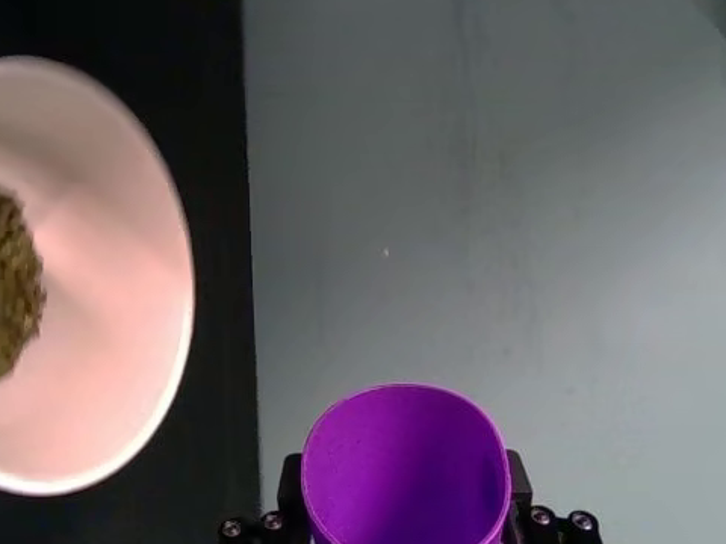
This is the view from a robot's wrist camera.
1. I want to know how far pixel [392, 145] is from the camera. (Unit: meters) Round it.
roughly 0.75m
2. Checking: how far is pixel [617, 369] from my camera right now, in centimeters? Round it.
roughly 67cm
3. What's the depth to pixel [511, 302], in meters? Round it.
roughly 0.70m
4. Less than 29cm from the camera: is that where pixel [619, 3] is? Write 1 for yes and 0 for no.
0
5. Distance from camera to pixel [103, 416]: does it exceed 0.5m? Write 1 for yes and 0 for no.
0
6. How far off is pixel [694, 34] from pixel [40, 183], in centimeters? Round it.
roughly 71cm
